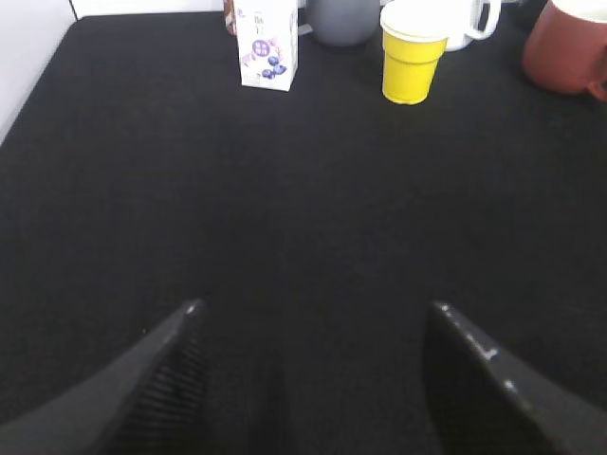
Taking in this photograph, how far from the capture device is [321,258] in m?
0.341

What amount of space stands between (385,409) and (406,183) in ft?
0.625

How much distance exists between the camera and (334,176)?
0.400 m

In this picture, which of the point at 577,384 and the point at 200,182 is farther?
the point at 200,182

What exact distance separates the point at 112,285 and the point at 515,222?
0.303 metres

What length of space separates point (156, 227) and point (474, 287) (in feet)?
0.784

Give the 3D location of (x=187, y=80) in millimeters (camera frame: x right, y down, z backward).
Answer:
(-125, -142, -504)

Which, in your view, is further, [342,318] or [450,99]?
[450,99]

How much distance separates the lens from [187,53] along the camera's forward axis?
1.779 ft

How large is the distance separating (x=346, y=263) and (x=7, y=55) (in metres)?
0.417

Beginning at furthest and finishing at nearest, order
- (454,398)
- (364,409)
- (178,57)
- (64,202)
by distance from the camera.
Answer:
(178,57) → (64,202) → (364,409) → (454,398)

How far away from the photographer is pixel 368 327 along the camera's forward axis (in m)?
0.304

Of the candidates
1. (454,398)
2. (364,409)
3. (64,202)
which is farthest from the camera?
(64,202)

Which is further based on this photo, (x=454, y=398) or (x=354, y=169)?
(x=354, y=169)

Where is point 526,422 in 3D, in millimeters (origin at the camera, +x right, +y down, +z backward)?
(33, 31, -69)

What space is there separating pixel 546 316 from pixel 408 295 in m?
0.089

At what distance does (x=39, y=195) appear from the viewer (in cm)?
38.8

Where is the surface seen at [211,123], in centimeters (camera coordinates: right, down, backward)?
(-8.9, -8.6, -45.2)

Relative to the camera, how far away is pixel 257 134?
441mm

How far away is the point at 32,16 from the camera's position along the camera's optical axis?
0.529 metres

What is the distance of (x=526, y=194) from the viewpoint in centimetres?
38.4

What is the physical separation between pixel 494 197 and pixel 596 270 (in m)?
0.089

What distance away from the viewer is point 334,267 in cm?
33.6
